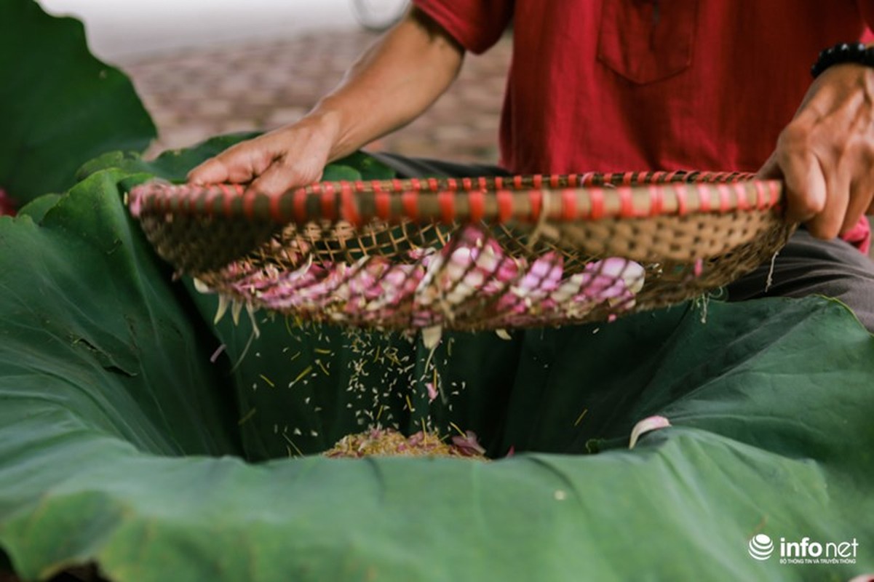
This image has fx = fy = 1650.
How long is the woven bamboo sieve please?
approximately 430 millimetres
